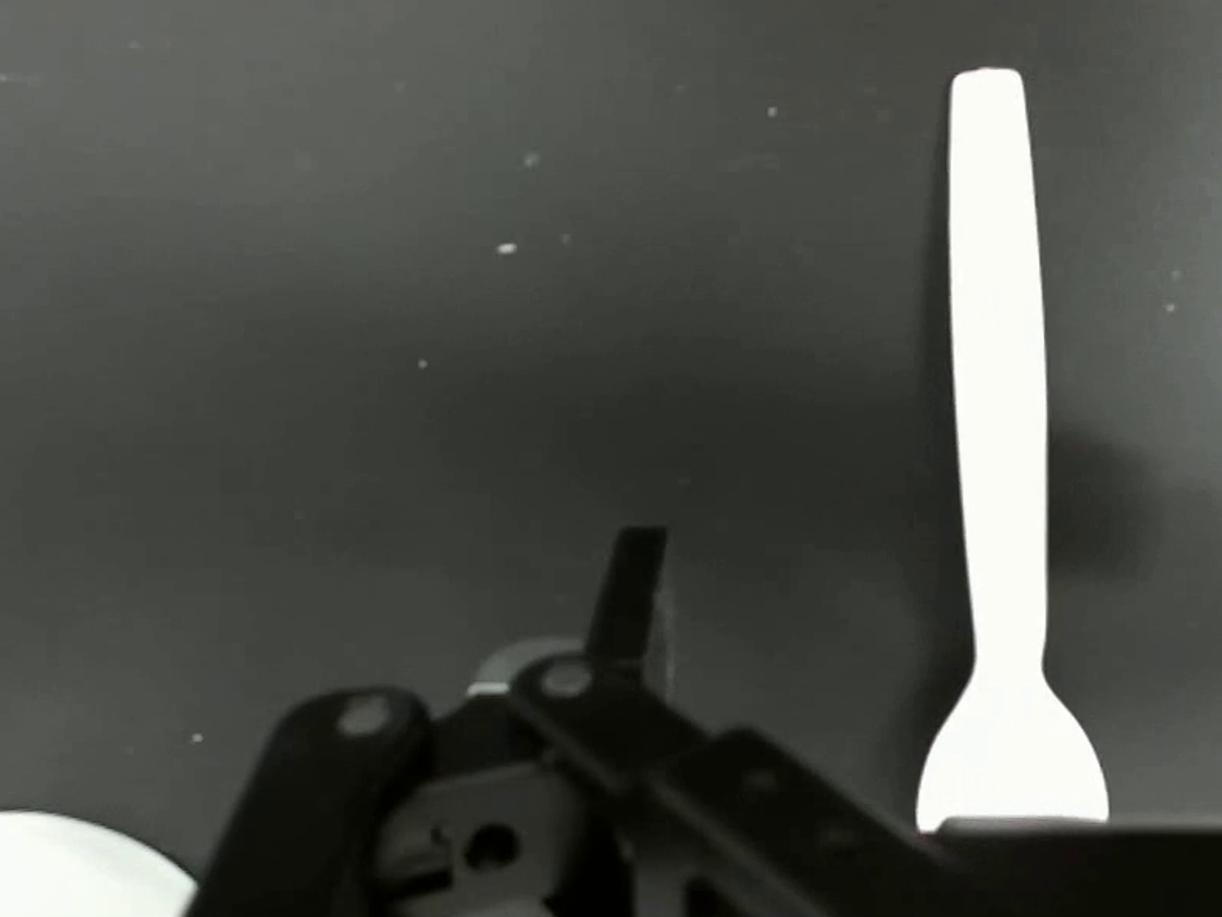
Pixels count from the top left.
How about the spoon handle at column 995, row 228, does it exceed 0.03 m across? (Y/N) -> N.
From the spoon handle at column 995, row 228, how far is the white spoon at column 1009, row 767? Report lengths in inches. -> 3
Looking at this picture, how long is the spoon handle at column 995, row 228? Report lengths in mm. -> 93
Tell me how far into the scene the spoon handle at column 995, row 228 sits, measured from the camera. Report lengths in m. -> 0.17
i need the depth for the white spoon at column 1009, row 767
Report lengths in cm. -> 18
